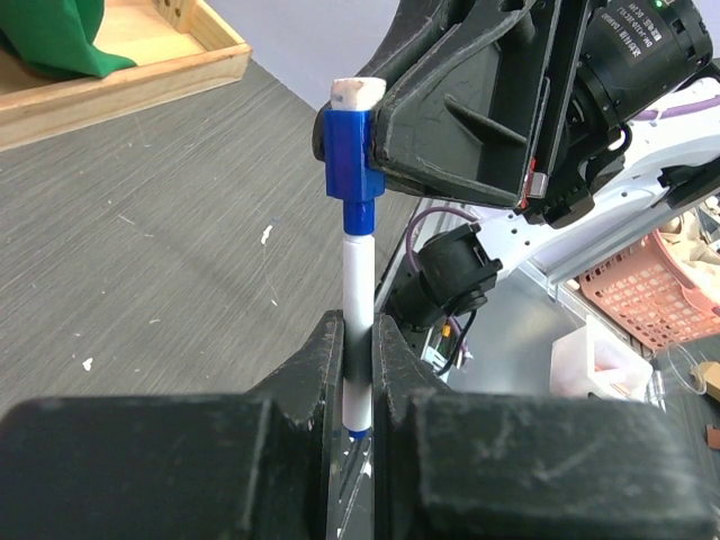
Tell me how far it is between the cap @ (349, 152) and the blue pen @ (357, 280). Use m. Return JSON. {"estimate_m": 0.036}
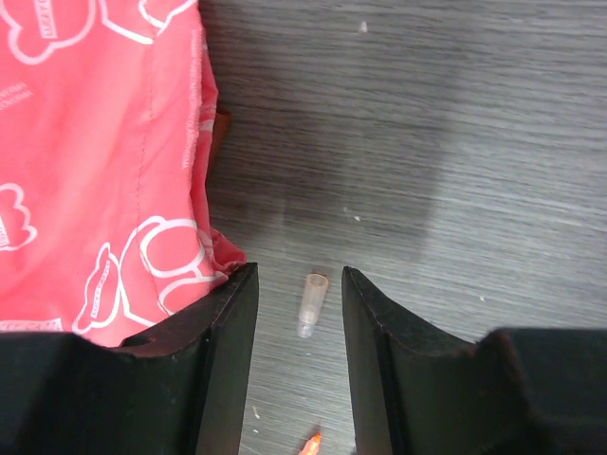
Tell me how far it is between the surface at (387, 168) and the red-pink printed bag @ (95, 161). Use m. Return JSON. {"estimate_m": 0.111}
